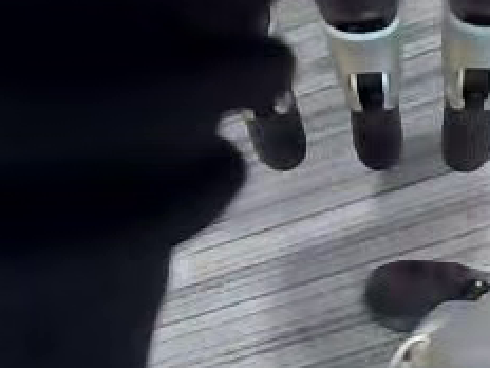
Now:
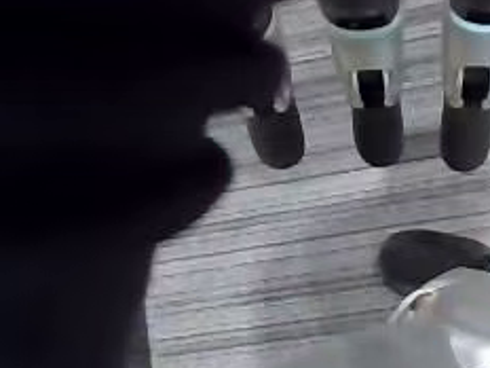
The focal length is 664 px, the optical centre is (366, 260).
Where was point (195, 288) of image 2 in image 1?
[183, 349]
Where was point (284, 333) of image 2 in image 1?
out of view
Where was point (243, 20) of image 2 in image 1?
on the gripper
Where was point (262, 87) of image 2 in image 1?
on the gripper
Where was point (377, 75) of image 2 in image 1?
on the gripper
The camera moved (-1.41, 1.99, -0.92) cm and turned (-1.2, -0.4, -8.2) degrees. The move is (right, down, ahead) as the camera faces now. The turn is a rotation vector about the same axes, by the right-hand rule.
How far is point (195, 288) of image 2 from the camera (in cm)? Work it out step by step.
Match in image 1: (183, 349)
Lens distortion: small
Without the rotation = (183, 349) rotated by (1.2, 0.4, 8.2) degrees = (179, 308)
Parallax in y = 308 - 288 = 20 px
Pixels from centre = 308 - 260 = 48 px
Depth = (focal length × move down - pixels from centre × move ahead) / parallax = (664 × 1.99 - 48 × (-0.92)) / 20 = (1321.36 - (-44.16)) / 20 = 1365.52 / 20 = 68.3 cm
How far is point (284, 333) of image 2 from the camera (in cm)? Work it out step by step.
Match in image 1: out of view, so can't triangulate
Depth by eye ≈ 66.0 cm
